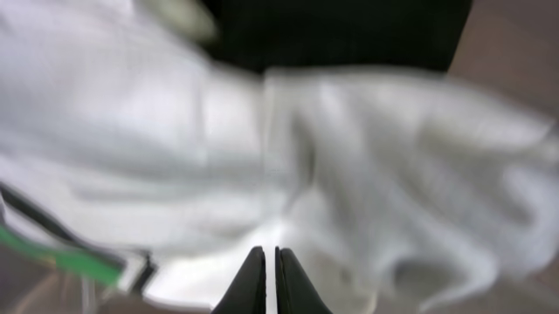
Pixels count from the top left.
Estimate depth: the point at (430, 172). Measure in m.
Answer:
0.158
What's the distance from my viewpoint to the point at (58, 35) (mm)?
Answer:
154
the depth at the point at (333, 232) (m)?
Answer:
0.165
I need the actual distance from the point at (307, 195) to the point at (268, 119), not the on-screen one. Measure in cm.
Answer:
5.0
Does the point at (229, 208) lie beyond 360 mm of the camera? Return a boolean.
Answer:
false
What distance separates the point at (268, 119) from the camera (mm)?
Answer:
160
